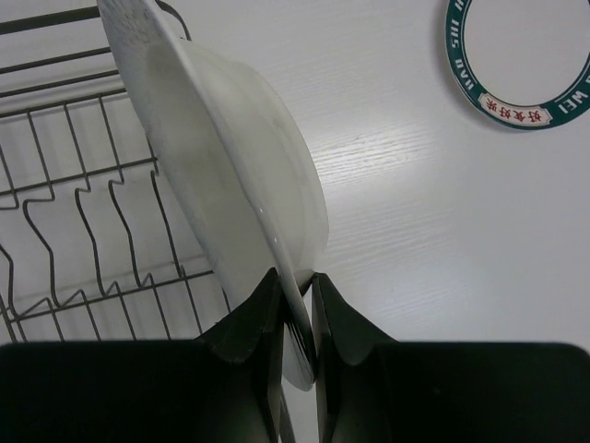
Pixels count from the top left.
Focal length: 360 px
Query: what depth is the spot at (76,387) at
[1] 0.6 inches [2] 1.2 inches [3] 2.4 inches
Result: [2] 1.2 inches
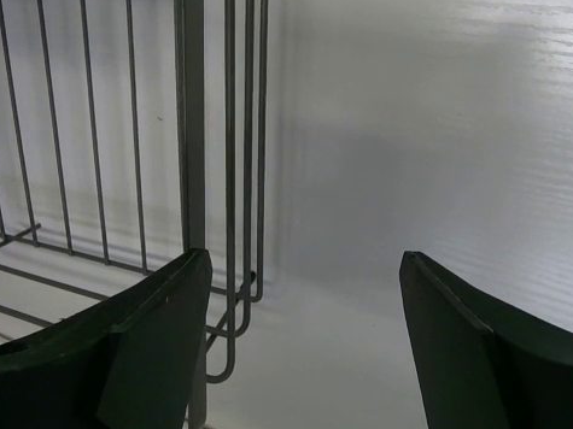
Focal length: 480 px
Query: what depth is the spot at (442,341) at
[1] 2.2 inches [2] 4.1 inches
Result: [2] 4.1 inches
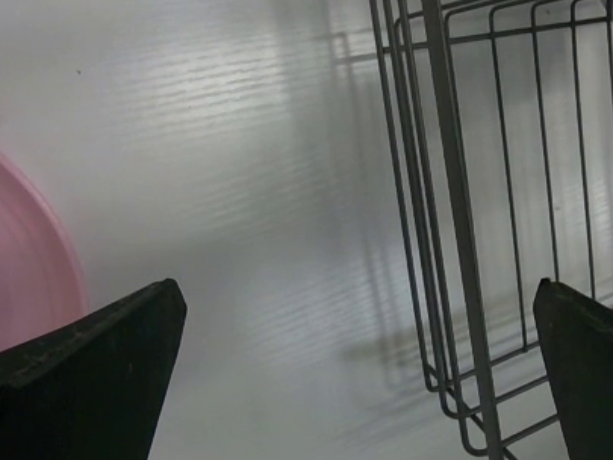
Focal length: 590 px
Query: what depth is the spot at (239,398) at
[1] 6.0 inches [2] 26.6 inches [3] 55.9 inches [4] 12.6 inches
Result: [4] 12.6 inches
